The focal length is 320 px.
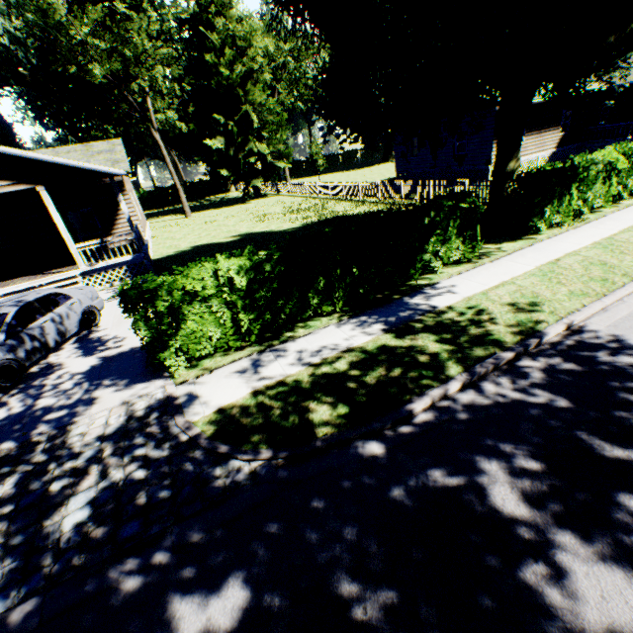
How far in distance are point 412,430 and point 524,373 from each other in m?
2.31

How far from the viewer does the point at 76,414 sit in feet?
21.0

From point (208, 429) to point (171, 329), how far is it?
249cm

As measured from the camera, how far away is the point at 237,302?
7.03 metres

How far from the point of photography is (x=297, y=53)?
118 feet

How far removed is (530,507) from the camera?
11.5 ft

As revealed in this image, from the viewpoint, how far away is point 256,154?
3431 centimetres

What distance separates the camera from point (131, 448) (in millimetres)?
5238

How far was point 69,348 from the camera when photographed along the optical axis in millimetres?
9305

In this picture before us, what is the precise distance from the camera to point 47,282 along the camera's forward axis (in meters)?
13.3

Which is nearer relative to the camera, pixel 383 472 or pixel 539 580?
pixel 539 580

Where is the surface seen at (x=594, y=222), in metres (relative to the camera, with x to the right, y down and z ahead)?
(9.75, -3.31, 11.08)

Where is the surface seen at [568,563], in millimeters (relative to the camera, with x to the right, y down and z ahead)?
(2412, 2365, 3033)

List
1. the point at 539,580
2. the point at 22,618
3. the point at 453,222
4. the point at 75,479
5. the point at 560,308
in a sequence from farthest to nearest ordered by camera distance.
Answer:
the point at 453,222 > the point at 560,308 > the point at 75,479 > the point at 22,618 > the point at 539,580

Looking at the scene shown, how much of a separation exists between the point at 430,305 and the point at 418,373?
8.84ft

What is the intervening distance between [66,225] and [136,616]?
19.8 meters

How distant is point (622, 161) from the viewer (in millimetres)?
11430

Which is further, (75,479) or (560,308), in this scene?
(560,308)

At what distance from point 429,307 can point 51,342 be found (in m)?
10.3

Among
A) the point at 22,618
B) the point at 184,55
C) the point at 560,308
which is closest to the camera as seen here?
the point at 22,618

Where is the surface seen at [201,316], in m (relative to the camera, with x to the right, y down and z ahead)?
(-2.54, 0.01, 6.98)

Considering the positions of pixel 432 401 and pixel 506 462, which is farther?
pixel 432 401

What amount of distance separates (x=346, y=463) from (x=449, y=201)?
7662 millimetres
